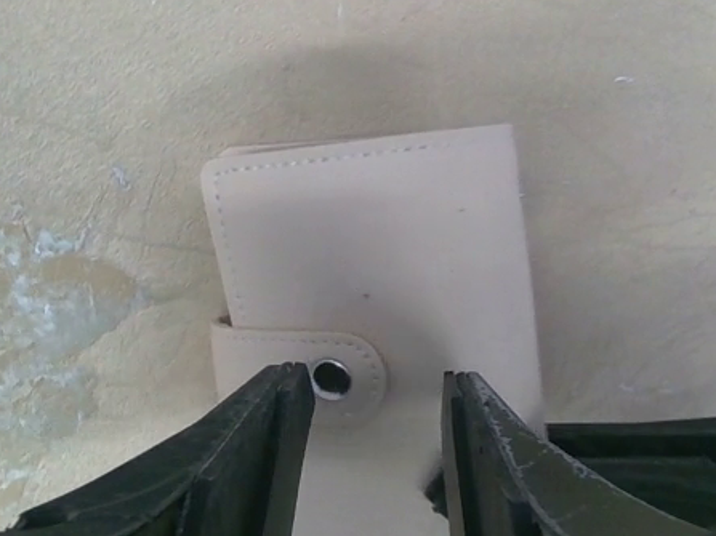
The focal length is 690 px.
Ranking the card holder at (377, 248) and pixel (604, 530) by depth, the farther comes out as the card holder at (377, 248).
Between pixel (242, 290) and pixel (522, 453), the nearer to the camera turns out to be pixel (522, 453).
Judging by eye, pixel (111, 269) is 0.177 m from the camera.
The picture puts pixel (55, 471) at a depth of 0.175 m.
